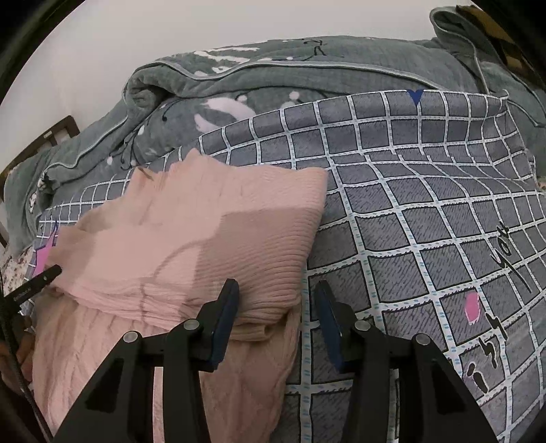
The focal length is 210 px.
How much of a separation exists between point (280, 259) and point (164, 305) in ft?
0.27

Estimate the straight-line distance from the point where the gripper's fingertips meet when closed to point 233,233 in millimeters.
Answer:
52

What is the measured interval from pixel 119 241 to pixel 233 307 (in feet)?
0.51

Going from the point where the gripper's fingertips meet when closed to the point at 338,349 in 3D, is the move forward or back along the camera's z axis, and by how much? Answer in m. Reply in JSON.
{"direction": "back", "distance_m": 0.061}

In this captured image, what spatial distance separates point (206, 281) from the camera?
12.3 cm

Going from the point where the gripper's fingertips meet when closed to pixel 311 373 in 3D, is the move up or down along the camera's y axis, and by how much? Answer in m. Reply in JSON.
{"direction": "down", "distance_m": 0.035}

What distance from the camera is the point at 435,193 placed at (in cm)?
15.2

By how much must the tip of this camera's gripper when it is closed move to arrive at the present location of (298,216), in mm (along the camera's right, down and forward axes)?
(14, -48, 16)

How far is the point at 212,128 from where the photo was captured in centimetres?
27.0

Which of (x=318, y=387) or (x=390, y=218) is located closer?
(x=318, y=387)

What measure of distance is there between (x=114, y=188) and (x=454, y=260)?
46.8 centimetres

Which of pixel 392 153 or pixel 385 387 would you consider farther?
pixel 392 153

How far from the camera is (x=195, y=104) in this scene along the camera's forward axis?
10.40 inches

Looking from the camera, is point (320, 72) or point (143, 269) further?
point (320, 72)

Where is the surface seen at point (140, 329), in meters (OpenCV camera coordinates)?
(-0.097, 0.068, 0.115)

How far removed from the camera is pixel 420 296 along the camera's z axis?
0.327 ft

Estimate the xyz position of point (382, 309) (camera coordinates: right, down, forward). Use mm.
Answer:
(59, 43, 101)

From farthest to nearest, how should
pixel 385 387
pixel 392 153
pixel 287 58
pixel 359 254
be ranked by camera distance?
pixel 287 58
pixel 392 153
pixel 359 254
pixel 385 387

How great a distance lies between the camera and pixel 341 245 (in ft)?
0.47

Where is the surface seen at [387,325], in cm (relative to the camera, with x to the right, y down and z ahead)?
(5.9, 5.0, 9.3)

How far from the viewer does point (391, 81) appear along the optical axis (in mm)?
191

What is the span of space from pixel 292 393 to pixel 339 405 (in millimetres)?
25

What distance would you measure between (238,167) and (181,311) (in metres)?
0.17

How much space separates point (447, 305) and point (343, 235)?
9.0 centimetres

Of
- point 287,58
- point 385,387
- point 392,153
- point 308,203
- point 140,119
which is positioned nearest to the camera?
point 385,387

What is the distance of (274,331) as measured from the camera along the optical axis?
10.4 cm

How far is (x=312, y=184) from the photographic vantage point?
16.3cm
